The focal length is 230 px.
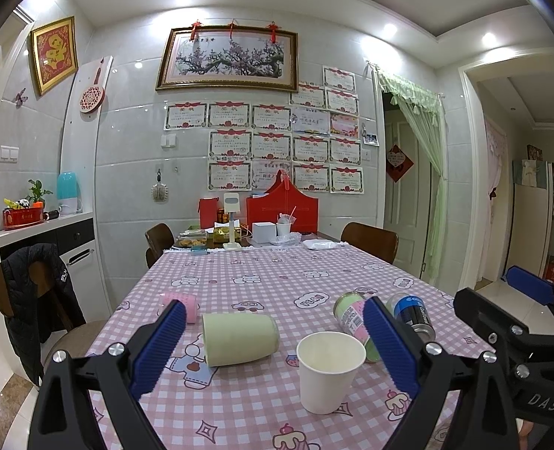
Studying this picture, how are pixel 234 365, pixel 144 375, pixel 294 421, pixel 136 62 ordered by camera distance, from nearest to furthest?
pixel 144 375, pixel 294 421, pixel 234 365, pixel 136 62

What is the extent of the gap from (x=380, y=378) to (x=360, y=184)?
152.8cm

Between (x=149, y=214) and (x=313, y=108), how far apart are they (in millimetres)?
1300

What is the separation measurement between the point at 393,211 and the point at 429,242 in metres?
0.539

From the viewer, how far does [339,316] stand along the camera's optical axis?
0.366 meters

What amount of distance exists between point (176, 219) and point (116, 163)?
1.881 feet

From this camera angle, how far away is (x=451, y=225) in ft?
5.982

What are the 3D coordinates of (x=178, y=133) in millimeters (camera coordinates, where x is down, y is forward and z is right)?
(-584, 1276, -615)

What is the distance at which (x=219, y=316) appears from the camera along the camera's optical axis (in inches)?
11.44

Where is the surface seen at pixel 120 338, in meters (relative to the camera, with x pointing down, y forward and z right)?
(0.196, 0.299, -0.277)

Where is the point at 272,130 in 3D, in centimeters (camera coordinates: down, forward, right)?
(-61.5, 141.0, -2.7)

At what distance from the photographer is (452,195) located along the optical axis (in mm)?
1785

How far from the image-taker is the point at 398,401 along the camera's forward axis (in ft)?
0.642

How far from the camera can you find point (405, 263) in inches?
88.39

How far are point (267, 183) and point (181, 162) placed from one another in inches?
22.15

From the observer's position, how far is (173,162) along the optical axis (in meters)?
1.297

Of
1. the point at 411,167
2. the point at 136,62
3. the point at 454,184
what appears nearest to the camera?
the point at 136,62

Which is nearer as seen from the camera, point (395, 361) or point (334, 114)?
point (395, 361)

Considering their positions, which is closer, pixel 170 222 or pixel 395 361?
pixel 395 361

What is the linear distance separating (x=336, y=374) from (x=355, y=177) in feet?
5.204

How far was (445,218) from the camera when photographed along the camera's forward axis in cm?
185.4

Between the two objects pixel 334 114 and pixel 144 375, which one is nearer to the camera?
pixel 144 375

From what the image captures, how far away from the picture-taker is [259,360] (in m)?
0.299
